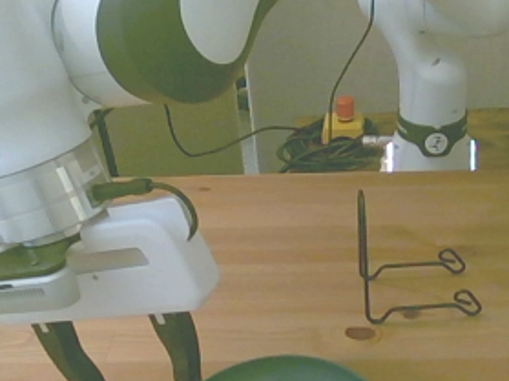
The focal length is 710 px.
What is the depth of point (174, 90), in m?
0.450
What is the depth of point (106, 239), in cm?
47.8
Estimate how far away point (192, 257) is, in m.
0.480
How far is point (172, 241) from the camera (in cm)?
46.6
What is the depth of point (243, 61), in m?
0.474
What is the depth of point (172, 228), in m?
0.469
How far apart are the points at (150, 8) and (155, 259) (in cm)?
16.0
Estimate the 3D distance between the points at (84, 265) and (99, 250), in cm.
2.0
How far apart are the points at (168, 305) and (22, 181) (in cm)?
12.4
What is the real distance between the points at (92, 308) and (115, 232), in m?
0.075
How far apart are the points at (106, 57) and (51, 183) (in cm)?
8.7
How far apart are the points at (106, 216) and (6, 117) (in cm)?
8.6
